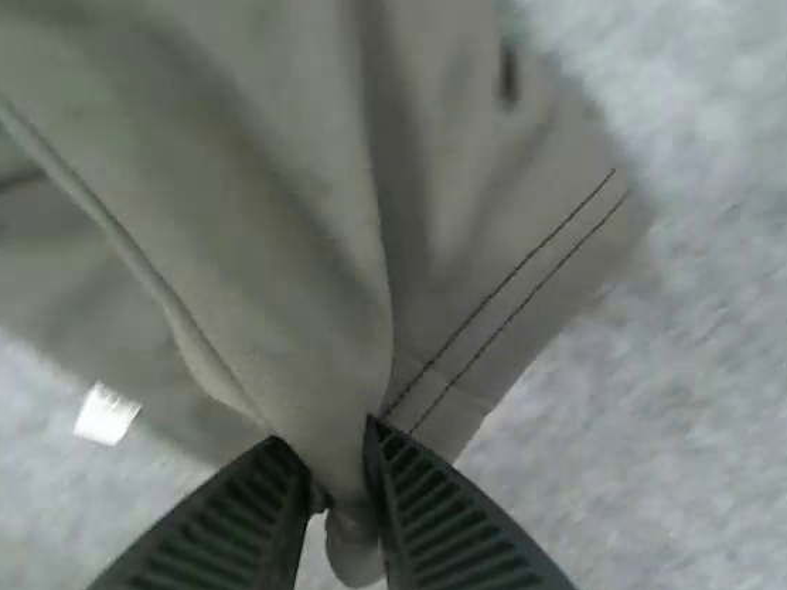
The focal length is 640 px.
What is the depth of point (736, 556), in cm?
24.8
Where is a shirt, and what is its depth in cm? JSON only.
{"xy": [279, 200], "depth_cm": 15.2}
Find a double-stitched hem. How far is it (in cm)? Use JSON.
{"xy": [528, 292], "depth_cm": 18.8}
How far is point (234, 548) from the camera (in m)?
0.092
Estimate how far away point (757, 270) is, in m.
0.203
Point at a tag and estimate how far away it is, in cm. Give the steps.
Location: (105, 413)
Edges: (82, 406), (127, 431)
Size in pixels = √((127 - 82)² + (431 - 406)²) = 51 px
Real size ≈ 1.6 cm
Depth = focal length × real size / size in pixels = 640 × 1.6 / 51 = 20.1 cm
